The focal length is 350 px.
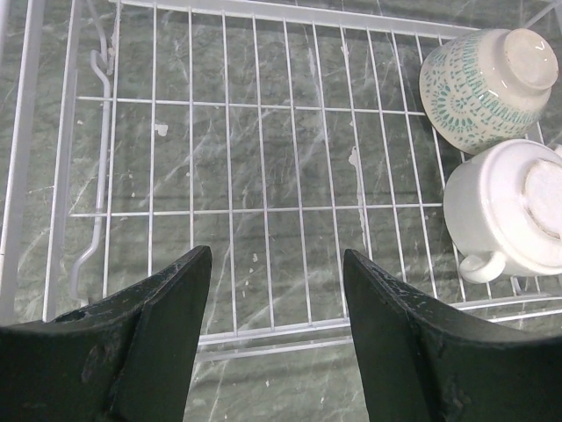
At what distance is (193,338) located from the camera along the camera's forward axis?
0.124m

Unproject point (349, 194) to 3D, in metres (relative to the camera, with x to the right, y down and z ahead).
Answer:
(0.065, -0.017, 0.321)

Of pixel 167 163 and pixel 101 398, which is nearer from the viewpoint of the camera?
pixel 101 398

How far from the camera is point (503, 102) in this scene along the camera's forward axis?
0.873 ft

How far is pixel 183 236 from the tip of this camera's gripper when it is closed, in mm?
150

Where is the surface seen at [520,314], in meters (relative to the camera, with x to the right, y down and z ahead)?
(0.232, 0.098, 0.328)

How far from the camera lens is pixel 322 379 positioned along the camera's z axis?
276mm

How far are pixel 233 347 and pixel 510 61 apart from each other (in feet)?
1.002

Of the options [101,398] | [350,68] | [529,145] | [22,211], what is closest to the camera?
[101,398]

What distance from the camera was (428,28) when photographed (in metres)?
0.323

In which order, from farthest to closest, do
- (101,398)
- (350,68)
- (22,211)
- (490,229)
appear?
(350,68), (490,229), (22,211), (101,398)

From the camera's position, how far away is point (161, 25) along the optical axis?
0.316 meters

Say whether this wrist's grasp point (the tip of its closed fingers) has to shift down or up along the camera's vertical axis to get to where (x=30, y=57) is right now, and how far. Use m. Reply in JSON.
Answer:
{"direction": "up", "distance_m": 0.099}

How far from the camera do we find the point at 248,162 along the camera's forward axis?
30.4 centimetres

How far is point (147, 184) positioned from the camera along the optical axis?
28.0cm

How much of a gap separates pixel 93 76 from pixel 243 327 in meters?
0.246

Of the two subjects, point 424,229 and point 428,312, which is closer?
point 428,312

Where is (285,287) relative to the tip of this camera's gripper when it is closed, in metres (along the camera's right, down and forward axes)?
(0.003, 0.043, 0.137)

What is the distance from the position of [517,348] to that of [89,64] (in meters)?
0.348

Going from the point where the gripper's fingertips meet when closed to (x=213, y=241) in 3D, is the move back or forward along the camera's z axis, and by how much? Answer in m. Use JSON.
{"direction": "forward", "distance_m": 0.132}

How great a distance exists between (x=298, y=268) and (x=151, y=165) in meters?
0.147

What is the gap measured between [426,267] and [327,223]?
105 mm

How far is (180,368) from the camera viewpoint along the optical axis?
109mm

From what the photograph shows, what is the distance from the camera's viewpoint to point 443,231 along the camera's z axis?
1.099 ft

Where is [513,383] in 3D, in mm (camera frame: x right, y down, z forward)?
(32, 24, 47)

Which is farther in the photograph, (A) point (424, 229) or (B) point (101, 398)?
(A) point (424, 229)

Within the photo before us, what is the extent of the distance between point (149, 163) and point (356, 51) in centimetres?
24.2
